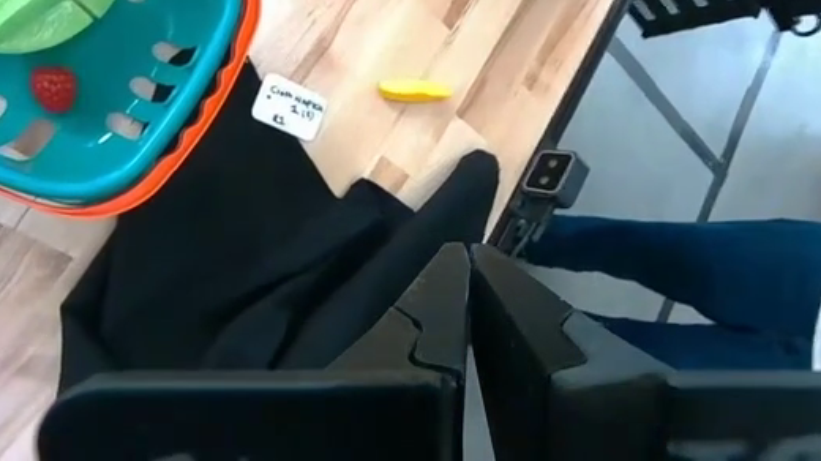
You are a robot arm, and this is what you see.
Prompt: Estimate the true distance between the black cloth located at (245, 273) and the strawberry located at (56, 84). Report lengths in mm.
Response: 161

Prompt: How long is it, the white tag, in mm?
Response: 49

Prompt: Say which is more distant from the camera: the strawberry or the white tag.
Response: white tag

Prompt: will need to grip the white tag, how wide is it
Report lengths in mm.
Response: 34

